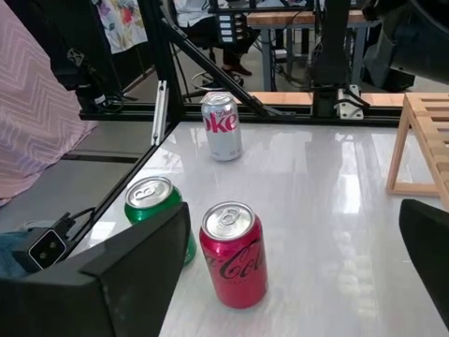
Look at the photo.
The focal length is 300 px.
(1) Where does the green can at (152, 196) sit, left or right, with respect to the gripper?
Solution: Left.
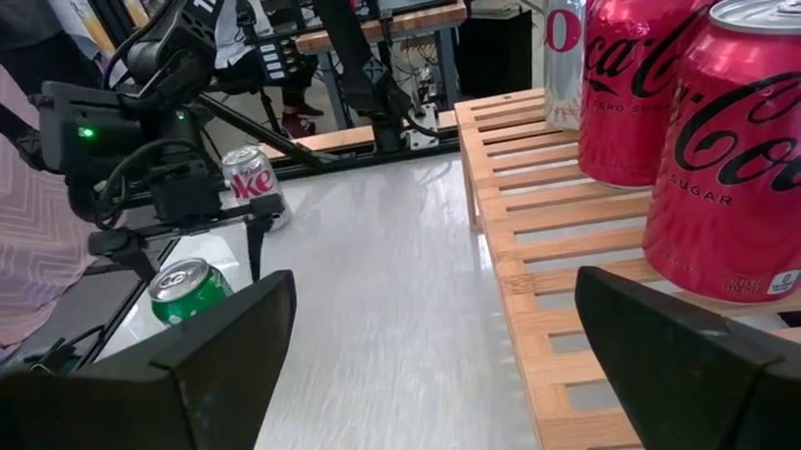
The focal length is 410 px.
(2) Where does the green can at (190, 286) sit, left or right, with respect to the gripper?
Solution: Left.
